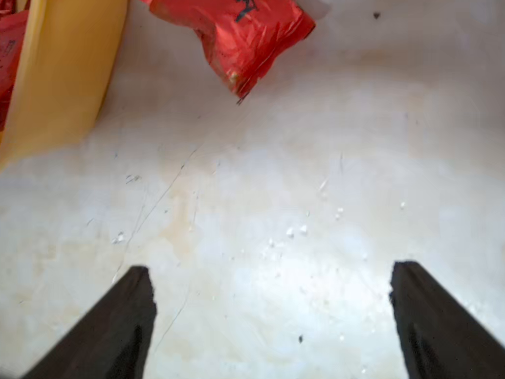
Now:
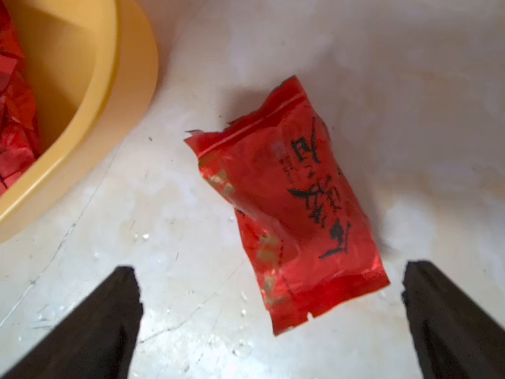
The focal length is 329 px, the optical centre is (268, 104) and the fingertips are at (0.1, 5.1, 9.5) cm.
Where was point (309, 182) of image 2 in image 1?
out of view
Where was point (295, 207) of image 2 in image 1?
out of view
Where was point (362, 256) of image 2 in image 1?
[275, 9]
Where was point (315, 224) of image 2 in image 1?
out of view
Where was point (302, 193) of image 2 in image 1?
out of view
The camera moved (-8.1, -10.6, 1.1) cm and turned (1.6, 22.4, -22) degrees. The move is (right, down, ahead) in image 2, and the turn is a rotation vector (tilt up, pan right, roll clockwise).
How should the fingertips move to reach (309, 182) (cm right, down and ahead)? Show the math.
Match in image 1: out of view, so can't triangulate
Depth by eye: about 13.6 cm
Right of the camera: about 1.7 cm
Down from the camera: about 3.0 cm
From the fingertips = (right, down, depth) - fingertips = (1.7, 3.0, 13.6) - (0.1, 5.1, 9.5) = (1.6, -2.1, 4.1) cm
Between the fingers? no
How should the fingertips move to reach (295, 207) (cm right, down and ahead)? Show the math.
Match in image 1: out of view, so can't triangulate
Depth by eye: about 13.5 cm
Right of the camera: about 1.1 cm
Down from the camera: about 3.9 cm
From the fingertips = (right, down, depth) - fingertips = (1.1, 3.9, 13.5) - (0.1, 5.1, 9.5) = (1.0, -1.2, 4.0) cm
Between the fingers? no
